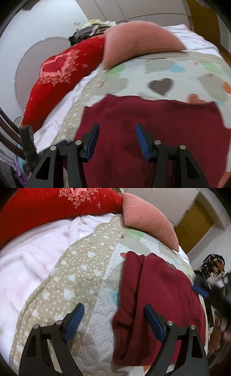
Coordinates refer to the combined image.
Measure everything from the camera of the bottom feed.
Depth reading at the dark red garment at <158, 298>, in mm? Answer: 136
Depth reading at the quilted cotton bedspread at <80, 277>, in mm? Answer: 137
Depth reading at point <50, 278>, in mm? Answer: 111
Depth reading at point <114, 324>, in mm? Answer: 115
